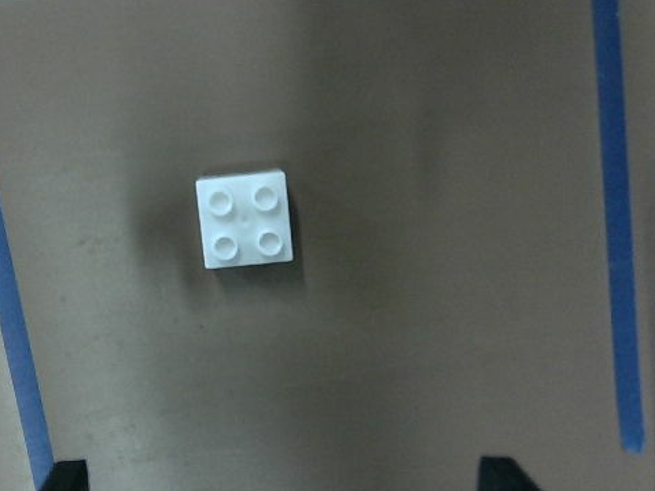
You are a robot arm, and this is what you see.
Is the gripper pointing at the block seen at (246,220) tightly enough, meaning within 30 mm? No.
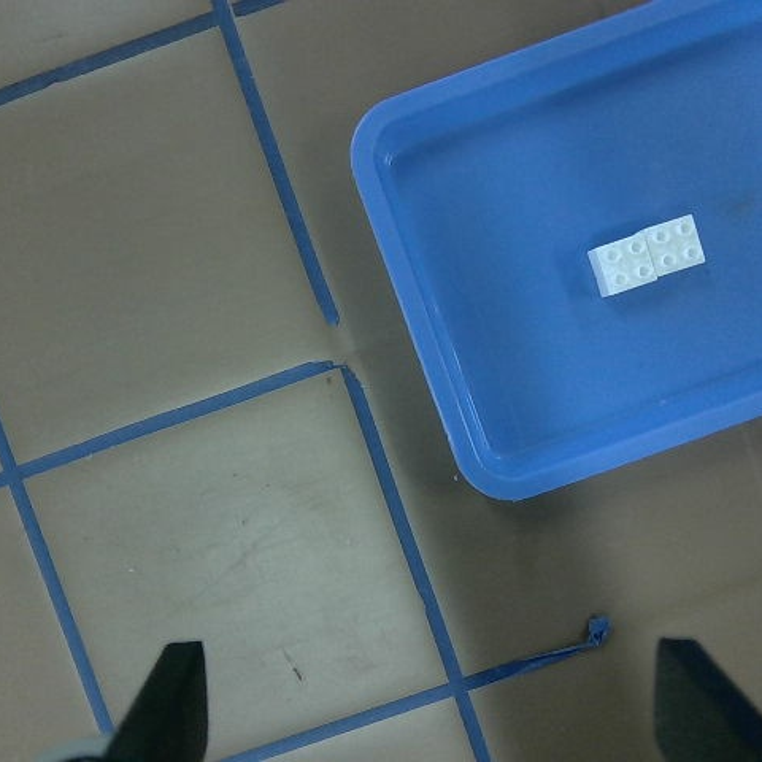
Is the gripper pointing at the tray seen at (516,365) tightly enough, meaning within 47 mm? No.
